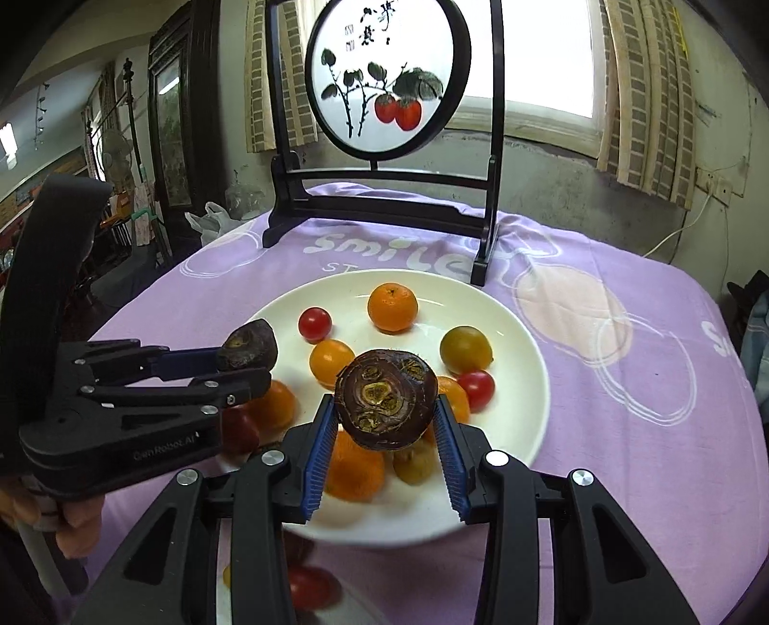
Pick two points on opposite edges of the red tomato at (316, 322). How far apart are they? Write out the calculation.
Physical size ≈ 3.2 cm
Edge pixels: (302, 337), (327, 312)
Apparent size = √((327 - 302)² + (337 - 312)²) = 35 px
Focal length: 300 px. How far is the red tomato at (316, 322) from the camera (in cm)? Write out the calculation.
Depth = focal length · physical size / apparent size = 300 · 3.2 / 35 = 27.4 cm
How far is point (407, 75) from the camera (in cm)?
25.5
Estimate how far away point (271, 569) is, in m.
0.041
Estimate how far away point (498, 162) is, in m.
0.298
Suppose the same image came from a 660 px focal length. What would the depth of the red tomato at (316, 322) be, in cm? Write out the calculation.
Depth = focal length · physical size / apparent size = 660 · 3.2 / 35 = 60.3 cm
